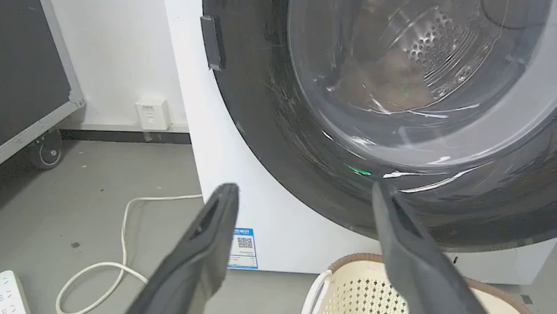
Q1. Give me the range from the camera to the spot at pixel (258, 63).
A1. ~440 millimeters

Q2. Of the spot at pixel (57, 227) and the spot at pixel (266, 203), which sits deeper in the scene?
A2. the spot at pixel (57, 227)

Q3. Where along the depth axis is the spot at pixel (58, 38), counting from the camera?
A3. ~1074 millimeters

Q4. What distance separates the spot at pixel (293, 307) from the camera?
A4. ~630 millimeters

